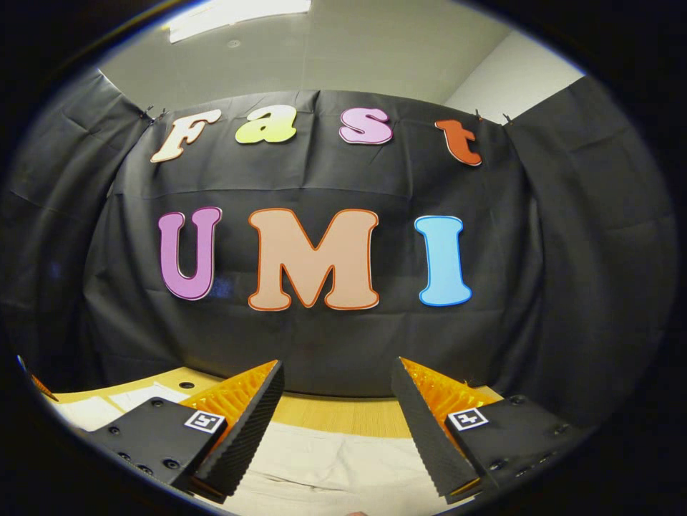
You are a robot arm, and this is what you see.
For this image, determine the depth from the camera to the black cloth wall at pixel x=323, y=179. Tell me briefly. 58.4 cm or so.
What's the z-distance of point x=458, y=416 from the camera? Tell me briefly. Depth: 6.2 cm.
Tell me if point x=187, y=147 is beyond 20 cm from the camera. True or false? true
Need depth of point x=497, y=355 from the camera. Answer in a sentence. Its depth is about 57.2 cm.
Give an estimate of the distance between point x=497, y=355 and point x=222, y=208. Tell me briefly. About 99.3 cm apart.
